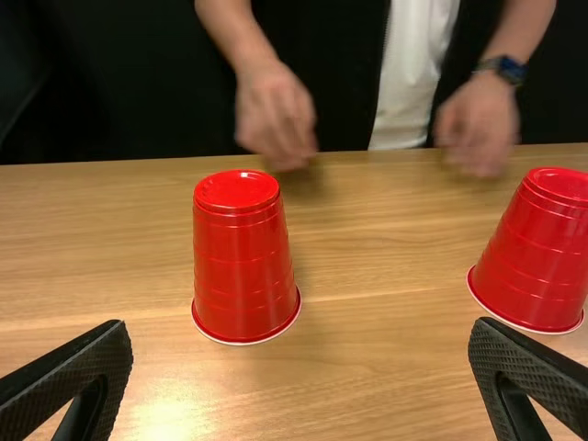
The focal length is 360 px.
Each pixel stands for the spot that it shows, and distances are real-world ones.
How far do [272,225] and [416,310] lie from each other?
15.4 cm

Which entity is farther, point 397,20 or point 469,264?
point 397,20

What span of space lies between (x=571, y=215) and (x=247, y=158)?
17.93 inches

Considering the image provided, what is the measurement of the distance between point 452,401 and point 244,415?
0.139 meters

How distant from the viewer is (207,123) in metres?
0.637

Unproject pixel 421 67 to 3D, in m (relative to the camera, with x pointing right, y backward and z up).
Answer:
(0.207, -0.595, 0.252)

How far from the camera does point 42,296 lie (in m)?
0.320

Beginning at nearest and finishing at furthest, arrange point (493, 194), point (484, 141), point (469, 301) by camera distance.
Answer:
point (469, 301), point (484, 141), point (493, 194)

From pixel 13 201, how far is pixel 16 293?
0.678ft

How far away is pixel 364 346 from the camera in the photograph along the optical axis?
27.9 cm

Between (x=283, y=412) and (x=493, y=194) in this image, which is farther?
(x=493, y=194)

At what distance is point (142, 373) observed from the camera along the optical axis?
25.6 centimetres

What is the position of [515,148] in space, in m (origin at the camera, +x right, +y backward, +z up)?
(0.407, -0.663, 0.131)

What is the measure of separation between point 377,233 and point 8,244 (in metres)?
0.406

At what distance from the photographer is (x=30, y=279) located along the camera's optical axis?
1.112 ft

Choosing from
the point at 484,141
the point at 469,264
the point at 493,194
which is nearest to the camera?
the point at 469,264

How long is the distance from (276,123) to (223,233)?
18.3 centimetres

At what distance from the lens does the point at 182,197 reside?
1.578 ft

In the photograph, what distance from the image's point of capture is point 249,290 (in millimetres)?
265

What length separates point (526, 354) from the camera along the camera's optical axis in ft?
0.219

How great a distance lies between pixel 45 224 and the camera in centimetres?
42.1

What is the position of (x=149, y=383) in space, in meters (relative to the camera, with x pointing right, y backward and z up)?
(-0.103, -0.249, -0.115)

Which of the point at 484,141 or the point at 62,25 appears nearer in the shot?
the point at 484,141
